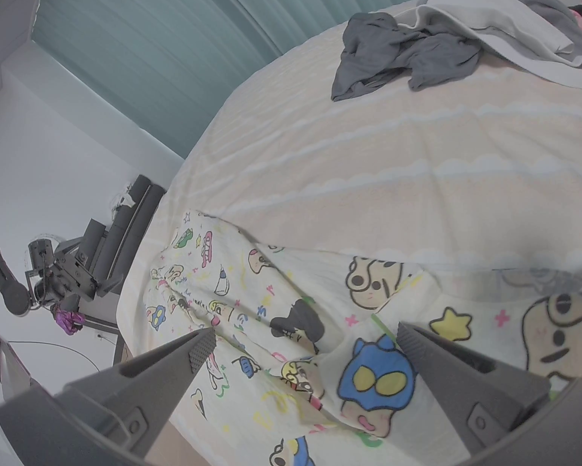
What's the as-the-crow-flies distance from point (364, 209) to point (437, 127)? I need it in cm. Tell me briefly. 11.4 centimeters
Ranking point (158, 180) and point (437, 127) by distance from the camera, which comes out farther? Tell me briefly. I'd go with point (158, 180).
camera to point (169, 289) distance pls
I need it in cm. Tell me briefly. Maybe 27.0 centimeters.
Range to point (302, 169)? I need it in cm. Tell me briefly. Roughly 23.8 centimeters.
